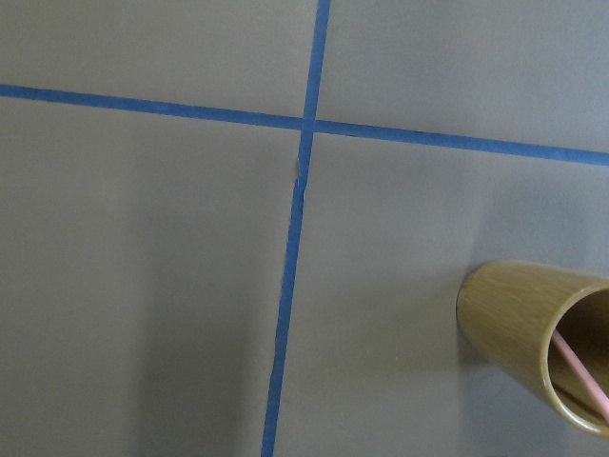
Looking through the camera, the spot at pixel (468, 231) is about 14.0 inches away.
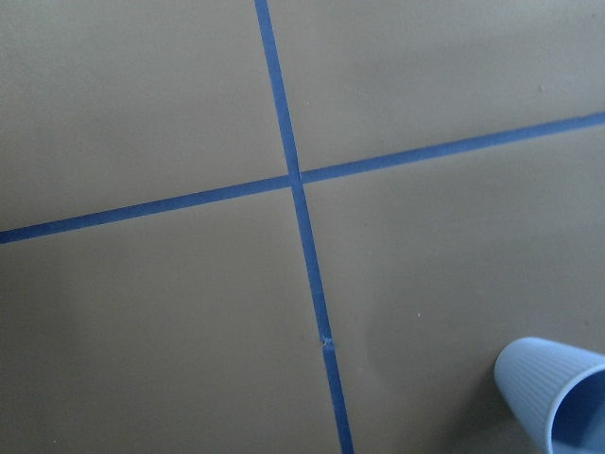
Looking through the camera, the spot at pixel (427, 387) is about 13.9 inches away.
